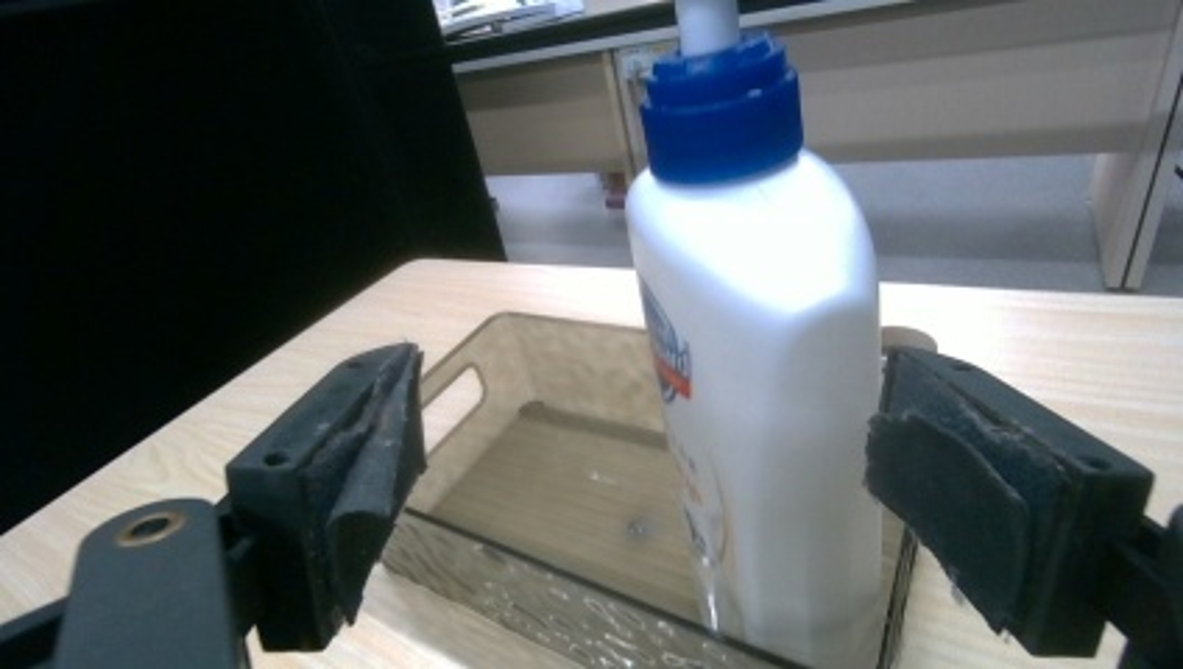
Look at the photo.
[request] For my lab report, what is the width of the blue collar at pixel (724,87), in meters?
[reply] 0.034 meters
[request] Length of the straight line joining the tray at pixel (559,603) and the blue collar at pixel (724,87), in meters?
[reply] 0.195 meters
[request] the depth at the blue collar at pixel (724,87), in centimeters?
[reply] 12.5 centimeters
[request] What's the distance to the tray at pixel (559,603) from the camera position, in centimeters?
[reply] 23.5 centimeters
